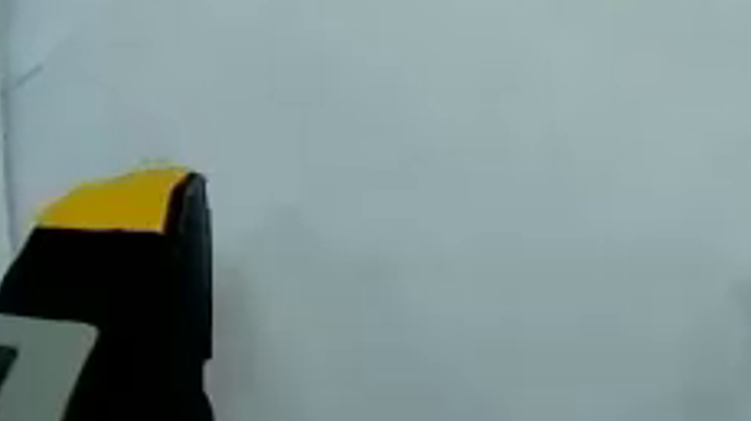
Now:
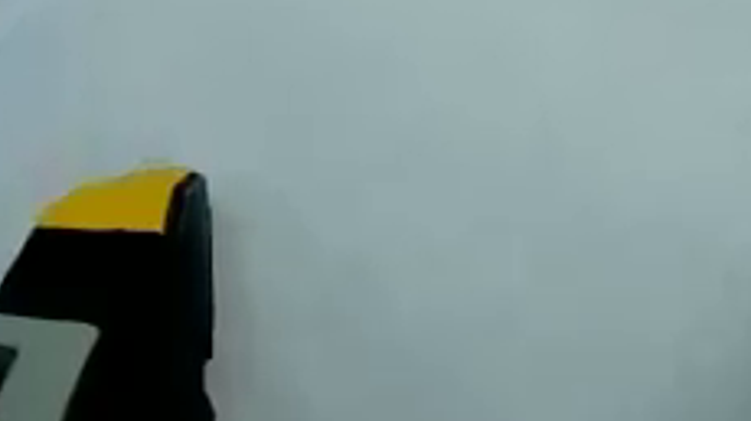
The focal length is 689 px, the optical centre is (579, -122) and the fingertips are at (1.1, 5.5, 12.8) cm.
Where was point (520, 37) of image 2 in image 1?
[531, 50]
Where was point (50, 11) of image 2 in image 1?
[83, 33]
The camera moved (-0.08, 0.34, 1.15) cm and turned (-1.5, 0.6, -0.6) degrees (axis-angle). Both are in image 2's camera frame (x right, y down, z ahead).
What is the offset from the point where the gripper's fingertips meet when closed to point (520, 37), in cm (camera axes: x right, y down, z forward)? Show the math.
Same point in image 1: (531, 50)
Lens distortion: small
Corrected for the turn = (531, 50) rotated by (1.5, -0.6, 0.6) degrees = (522, 31)
Shift in y = 31 - 37 = -6 px, too small to triangulate
Depth by eye ≈ 15.3 cm
Right of the camera = (x - centre x) * depth / focal length = (520 - 579) * 15.3 / 689 = -1.3 cm
Down from the camera = (y - centre y) * depth / focal length = (37 - (-122)) * 15.3 / 689 = 3.5 cm
From the fingertips = (right, down, depth) - fingertips = (-1.3, 3.5, 15.3) - (1.1, 5.5, 12.8) = (-2.4, -2.0, 2.5) cm
Between the fingers? no
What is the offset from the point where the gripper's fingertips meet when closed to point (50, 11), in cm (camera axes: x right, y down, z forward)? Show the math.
Same point in image 1: (83, 33)
Lens distortion: too large to triangulate
Depth by eye ≈ 15.0 cm
Right of the camera ≈ -15.0 cm
Down from the camera ≈ 3.8 cm
From the fingertips = (right, down, depth) - fingertips = (-15.0, 3.8, 15.0) - (1.1, 5.5, 12.8) = (-16.1, -1.7, 2.2) cm
Between the fingers? no
